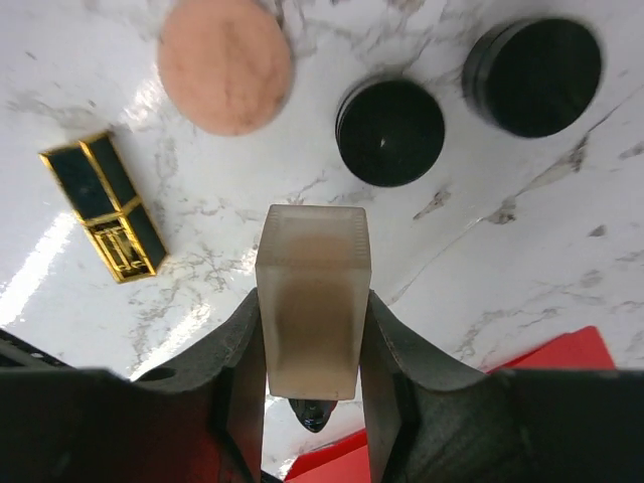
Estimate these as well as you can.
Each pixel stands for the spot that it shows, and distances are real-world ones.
From the spot at pixel (x=623, y=279) to the spot at pixel (x=327, y=125) it is 20.0 cm.
The camera's distance to the spot at pixel (x=284, y=60) comes out to 17.1 cm.
Compared with the spot at pixel (x=405, y=411), the spot at pixel (x=495, y=310) is farther from the lens by 17.9 cm.
The camera sees the spot at pixel (x=359, y=394) at a depth of 28.1 cm.
Between the spot at pixel (x=327, y=125) and the spot at pixel (x=356, y=120), the greater distance from the camera belongs to the spot at pixel (x=327, y=125).
The range from the camera to the spot at pixel (x=623, y=279) is 23.4 cm.
